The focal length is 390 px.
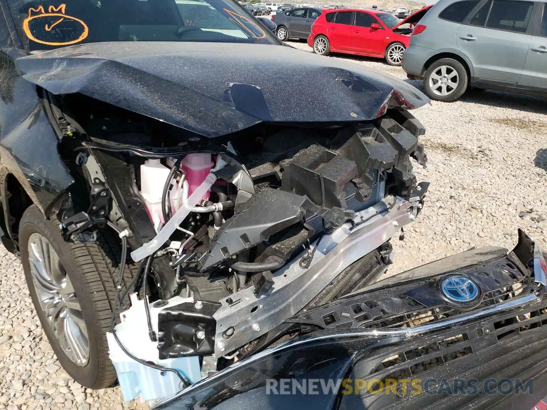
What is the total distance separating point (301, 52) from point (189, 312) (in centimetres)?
190

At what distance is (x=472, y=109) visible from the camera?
6.91 m

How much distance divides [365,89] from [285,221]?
0.76 m

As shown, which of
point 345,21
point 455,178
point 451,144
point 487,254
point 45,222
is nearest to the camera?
point 45,222

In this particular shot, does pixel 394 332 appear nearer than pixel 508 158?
Yes

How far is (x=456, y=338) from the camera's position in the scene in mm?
2213

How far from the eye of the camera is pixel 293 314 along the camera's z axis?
66.6 inches

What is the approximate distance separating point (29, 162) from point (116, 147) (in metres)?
0.44

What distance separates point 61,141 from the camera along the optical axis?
1524 mm

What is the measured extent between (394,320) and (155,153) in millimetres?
1317

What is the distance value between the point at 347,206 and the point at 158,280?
97 centimetres

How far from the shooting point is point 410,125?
7.03 feet

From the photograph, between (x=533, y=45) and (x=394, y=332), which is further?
(x=533, y=45)

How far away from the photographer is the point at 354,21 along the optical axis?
37.5 ft

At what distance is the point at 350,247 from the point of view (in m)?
1.90

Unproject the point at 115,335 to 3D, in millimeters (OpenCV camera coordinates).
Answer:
(-631, 519, 1538)

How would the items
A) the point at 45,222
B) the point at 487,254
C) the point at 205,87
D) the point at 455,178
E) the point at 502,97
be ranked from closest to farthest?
the point at 205,87
the point at 45,222
the point at 487,254
the point at 455,178
the point at 502,97

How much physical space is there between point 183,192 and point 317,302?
0.83 metres

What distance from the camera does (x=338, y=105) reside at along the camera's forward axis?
164 cm

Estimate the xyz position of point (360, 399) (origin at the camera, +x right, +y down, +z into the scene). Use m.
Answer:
(0.29, 0.64, 1.27)

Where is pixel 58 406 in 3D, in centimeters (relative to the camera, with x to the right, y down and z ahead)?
(-108, 101, 193)

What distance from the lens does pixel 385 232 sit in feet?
6.83

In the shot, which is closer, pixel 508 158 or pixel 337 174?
pixel 337 174
